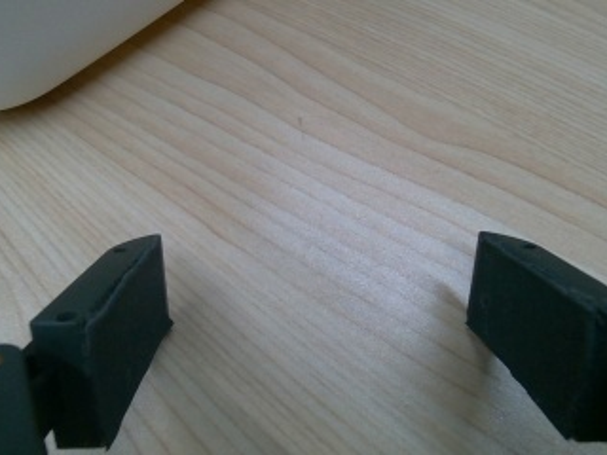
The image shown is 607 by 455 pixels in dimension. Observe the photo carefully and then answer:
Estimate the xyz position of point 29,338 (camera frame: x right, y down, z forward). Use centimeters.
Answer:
(-6.9, 2.8, 10.0)

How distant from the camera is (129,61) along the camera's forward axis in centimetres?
15.2

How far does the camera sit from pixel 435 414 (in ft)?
0.318

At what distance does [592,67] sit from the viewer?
0.528ft

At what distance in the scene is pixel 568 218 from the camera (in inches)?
4.95

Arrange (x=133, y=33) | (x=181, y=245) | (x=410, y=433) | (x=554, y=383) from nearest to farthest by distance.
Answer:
(x=554, y=383)
(x=410, y=433)
(x=181, y=245)
(x=133, y=33)

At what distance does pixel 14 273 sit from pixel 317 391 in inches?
3.42

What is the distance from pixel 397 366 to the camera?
102 mm

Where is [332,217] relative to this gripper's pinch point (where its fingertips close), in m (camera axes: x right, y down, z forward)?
(0.005, -0.010, 0.009)

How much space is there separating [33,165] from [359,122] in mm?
107

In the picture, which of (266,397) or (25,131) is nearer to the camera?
(266,397)

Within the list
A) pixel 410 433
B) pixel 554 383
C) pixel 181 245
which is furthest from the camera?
pixel 181 245

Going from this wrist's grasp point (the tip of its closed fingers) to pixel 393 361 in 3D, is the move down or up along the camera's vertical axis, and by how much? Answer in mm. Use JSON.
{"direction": "down", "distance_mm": 26}

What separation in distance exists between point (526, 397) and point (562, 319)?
0.044 m

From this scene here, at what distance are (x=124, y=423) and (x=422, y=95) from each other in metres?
0.137

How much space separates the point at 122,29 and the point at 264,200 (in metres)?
0.080

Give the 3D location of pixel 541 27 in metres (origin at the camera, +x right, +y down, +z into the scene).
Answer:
(0.097, -0.082, 0.172)

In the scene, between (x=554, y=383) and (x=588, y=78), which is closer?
(x=554, y=383)

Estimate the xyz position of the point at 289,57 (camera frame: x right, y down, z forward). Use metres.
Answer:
(-0.006, -0.065, 0.157)

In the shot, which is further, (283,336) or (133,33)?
(133,33)

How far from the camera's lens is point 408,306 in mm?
110

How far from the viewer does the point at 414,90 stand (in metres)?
0.151

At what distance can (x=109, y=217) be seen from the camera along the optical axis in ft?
0.388

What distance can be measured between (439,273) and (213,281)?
62 millimetres

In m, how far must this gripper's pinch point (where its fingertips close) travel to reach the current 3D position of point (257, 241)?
0.017

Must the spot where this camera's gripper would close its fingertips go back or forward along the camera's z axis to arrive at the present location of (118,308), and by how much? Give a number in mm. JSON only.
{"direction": "back", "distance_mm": 46}

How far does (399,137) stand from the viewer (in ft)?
0.456
